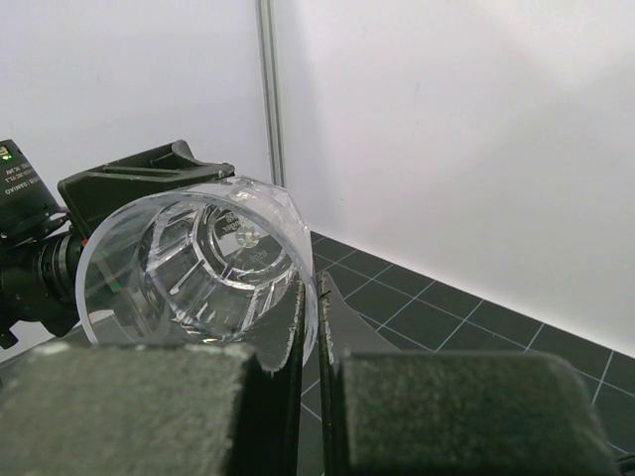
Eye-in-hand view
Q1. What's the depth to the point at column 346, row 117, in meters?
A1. Around 0.84 m

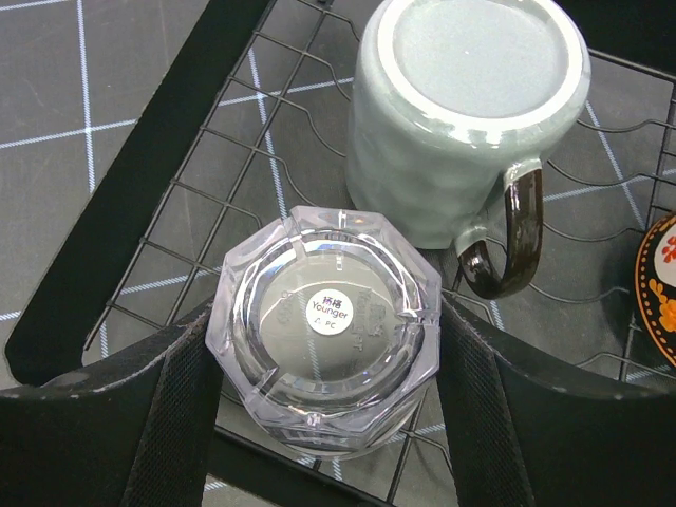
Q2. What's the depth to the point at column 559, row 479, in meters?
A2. Around 0.07 m

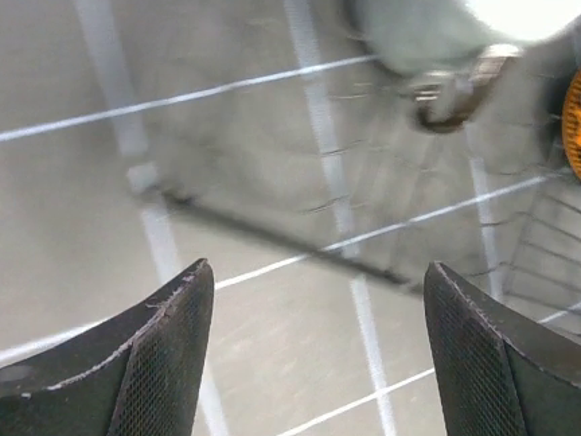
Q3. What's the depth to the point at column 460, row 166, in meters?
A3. Around 0.35 m

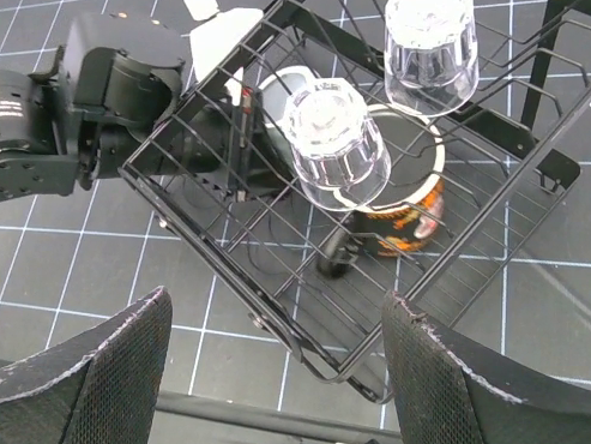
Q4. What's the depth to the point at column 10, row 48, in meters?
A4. Around 0.83 m

